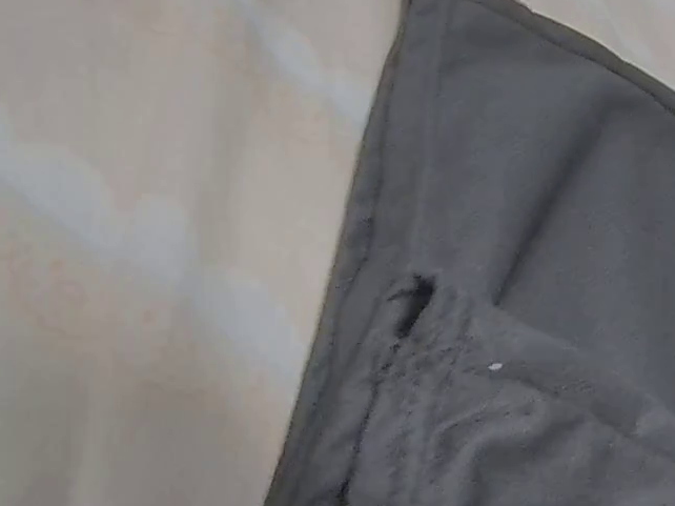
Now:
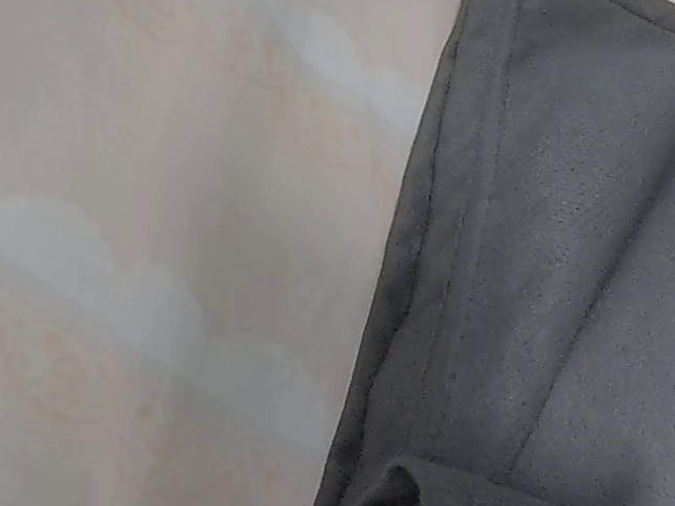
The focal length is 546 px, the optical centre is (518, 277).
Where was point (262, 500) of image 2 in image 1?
[244, 409]
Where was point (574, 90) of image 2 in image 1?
[495, 93]
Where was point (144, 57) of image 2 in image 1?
[142, 44]
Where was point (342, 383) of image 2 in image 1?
[313, 313]
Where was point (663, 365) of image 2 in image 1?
[584, 315]
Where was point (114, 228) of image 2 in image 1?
[116, 176]
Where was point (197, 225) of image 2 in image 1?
[188, 178]
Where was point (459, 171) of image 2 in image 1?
[405, 149]
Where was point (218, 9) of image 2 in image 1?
[202, 12]
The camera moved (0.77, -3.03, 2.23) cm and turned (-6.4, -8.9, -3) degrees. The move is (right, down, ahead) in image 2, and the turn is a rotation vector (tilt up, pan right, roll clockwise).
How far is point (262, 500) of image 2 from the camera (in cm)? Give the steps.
Match in image 1: (244, 409)
Lens distortion: too large to triangulate
Depth by eye ≈ 9.6 cm
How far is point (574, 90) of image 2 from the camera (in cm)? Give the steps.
Match in image 1: (495, 93)
Lens distortion: small
Corrected for the turn = (495, 93) rotated by (6.4, 8.9, 3) degrees = (593, 22)
Disparity in y = 22 − 90 = -68 px
Pixels from centre = 22 − 277 = -255 px
Depth = (focal length × move down − pixels from centre × move ahead) / disparity = (546 × (-3.03) − (-255) × 2.23) / (-68) = (-1654.38 − (-568.65)) / (-68) = -1085.73 / (-68) = 16.0 cm
